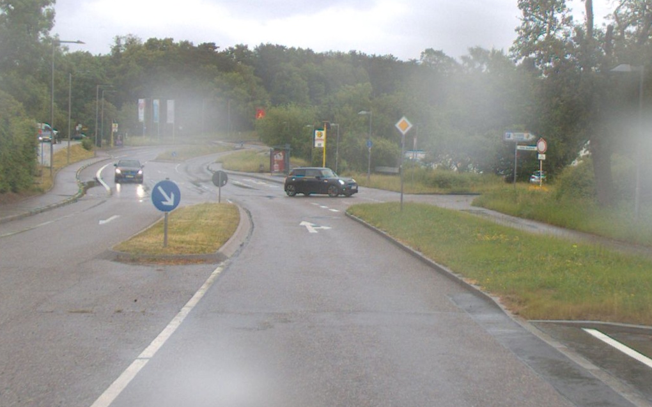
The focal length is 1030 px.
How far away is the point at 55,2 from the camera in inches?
2440

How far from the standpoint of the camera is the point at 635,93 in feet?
99.1

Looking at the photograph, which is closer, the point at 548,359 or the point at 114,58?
the point at 548,359

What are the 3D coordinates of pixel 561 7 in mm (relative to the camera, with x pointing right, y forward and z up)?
(7635, 33037, 6062)

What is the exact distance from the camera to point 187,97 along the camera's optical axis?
19.6m

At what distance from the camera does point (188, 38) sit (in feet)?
63.7

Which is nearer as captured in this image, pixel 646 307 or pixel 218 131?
pixel 646 307

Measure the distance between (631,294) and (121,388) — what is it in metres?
6.23

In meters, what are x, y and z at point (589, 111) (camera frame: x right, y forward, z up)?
(7.82, 30.22, 2.59)

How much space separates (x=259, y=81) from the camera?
1967 centimetres

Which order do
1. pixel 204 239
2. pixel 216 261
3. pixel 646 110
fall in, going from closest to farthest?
pixel 216 261, pixel 204 239, pixel 646 110

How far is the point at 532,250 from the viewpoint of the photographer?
17884 mm

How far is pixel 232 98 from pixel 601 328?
35.2 feet

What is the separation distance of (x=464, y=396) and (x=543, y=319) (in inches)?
158

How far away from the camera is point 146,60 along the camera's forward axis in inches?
774

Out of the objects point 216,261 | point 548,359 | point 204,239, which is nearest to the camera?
point 548,359

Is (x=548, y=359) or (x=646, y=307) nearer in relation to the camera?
(x=548, y=359)

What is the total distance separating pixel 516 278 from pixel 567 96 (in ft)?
52.8

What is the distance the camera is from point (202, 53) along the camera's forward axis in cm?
1956

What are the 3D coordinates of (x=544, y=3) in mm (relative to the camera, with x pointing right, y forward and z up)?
(6989, 32588, 6084)

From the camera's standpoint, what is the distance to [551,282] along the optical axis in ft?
43.4

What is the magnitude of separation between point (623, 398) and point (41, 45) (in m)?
65.8

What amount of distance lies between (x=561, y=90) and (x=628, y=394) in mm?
23365
